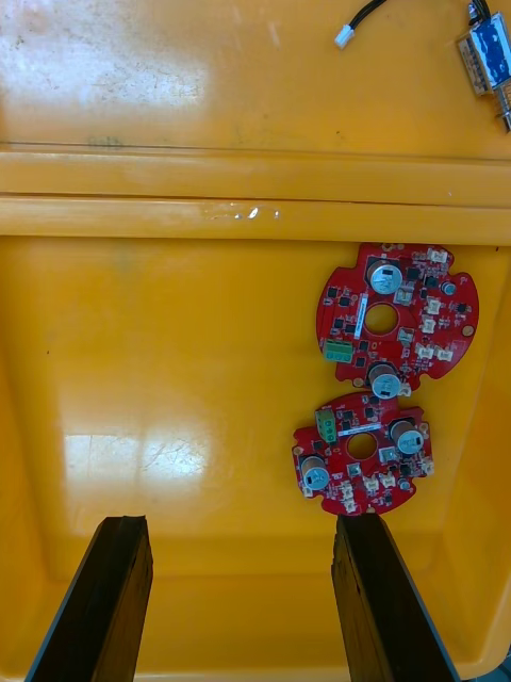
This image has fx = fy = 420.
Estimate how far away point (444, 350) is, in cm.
24.6
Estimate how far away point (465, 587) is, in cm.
28.7
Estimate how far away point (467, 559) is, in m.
0.284
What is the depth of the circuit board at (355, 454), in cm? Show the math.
Actual size ≈ 9.1 cm
Edges: (293, 462), (430, 445)
Size in pixels = √((430 − 293)² + (462 − 445)²) = 138 px
Distance from the camera = focal length × actual size / size in pixels = 420 × 9.1 / 138 = 27.7 cm
